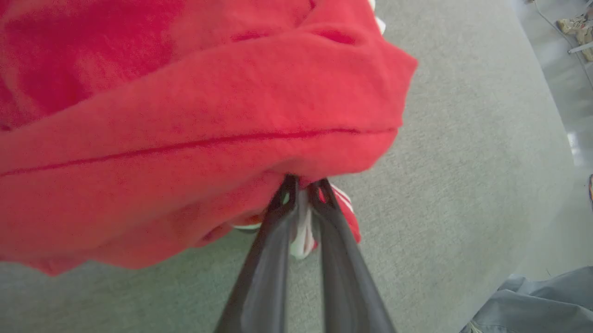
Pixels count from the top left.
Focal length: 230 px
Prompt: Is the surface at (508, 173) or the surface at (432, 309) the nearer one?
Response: The surface at (432, 309)

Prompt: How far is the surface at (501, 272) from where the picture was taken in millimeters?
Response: 212 millimeters

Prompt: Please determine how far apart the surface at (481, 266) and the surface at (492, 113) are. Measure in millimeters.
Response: 168 millimeters

